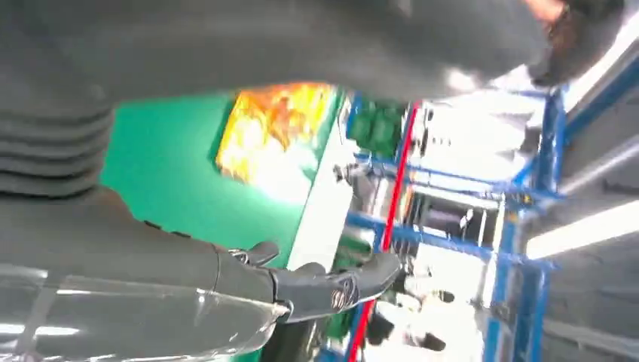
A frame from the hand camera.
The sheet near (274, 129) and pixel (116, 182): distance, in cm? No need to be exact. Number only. 31
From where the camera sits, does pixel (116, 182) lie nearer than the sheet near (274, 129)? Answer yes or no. Yes
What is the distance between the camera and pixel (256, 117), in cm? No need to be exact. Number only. 56
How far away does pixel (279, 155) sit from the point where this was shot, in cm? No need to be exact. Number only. 67
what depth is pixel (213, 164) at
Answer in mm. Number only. 492
